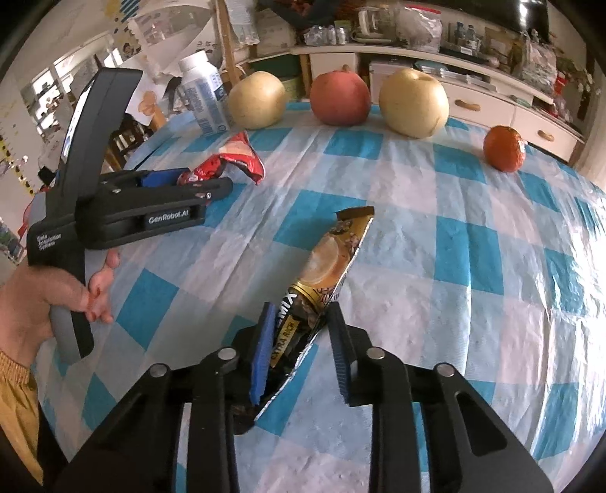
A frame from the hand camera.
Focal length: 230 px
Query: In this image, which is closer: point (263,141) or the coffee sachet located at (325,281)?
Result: coffee sachet located at (325,281)
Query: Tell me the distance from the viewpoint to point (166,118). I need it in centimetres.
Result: 106.3
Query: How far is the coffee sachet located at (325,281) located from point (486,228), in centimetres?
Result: 13.4
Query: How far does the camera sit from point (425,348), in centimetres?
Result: 10.7
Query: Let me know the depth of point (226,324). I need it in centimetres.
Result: 13.4
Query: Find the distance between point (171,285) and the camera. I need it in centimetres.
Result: 15.7
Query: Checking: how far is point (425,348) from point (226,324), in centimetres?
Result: 11.7
